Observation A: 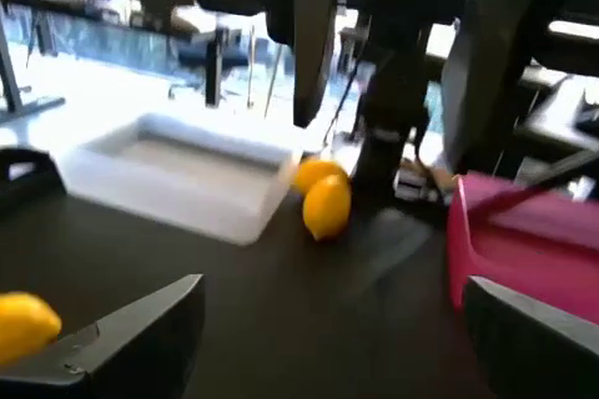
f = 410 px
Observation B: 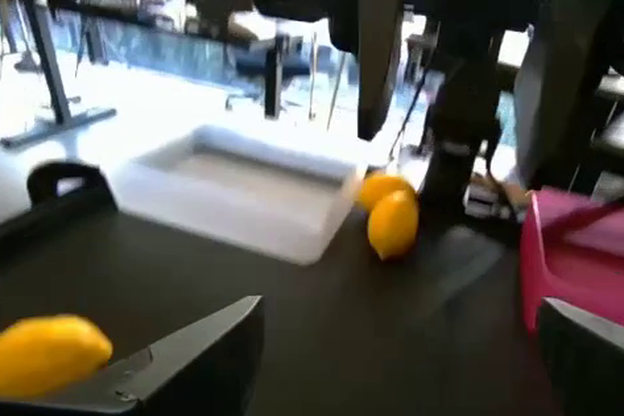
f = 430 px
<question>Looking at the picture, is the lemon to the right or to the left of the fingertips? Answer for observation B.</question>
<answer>Left.</answer>
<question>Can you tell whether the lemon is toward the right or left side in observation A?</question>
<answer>Left.</answer>
